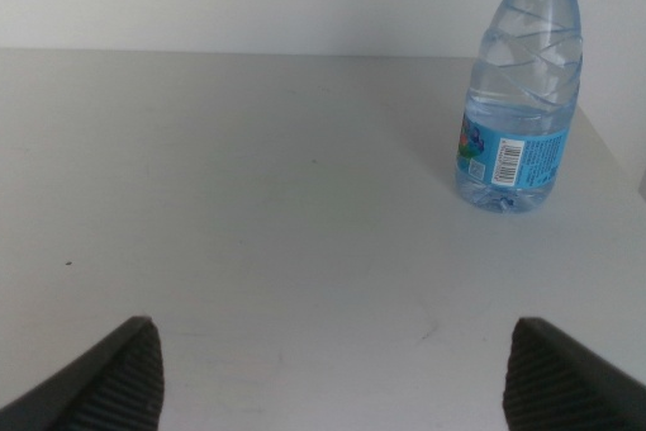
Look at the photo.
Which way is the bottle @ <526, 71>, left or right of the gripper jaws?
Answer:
right
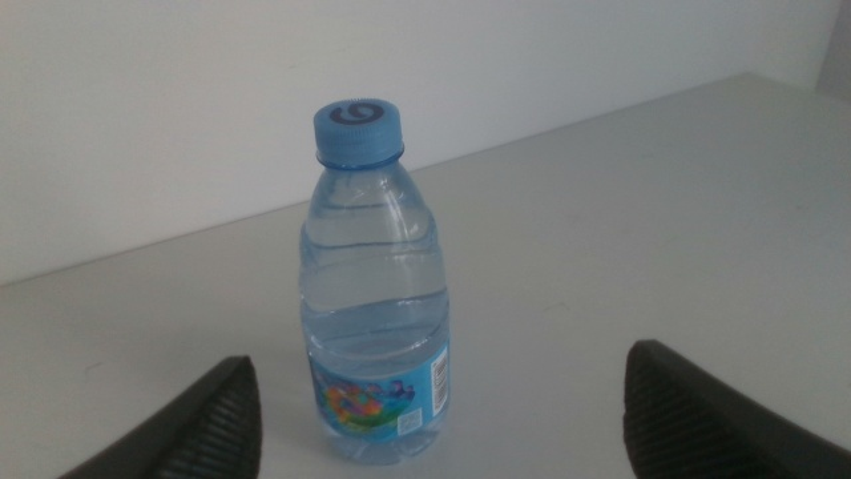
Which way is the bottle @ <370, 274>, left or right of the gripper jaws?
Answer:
left
